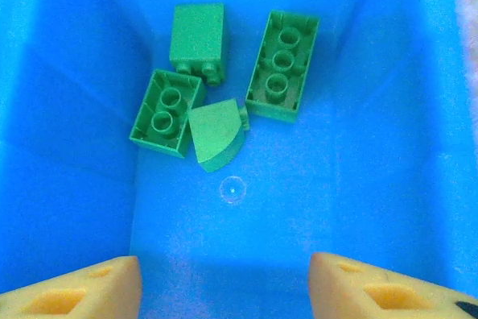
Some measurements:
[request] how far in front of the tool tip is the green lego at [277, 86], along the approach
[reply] 4.5 in.
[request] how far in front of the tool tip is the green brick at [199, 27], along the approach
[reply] 4.9 in.
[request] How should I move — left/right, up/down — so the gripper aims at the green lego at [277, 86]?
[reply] 1.3 in right; 1.1 in up.
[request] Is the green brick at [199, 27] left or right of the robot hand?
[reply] Left.
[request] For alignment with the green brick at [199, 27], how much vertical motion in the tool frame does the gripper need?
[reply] 2.3 in up.
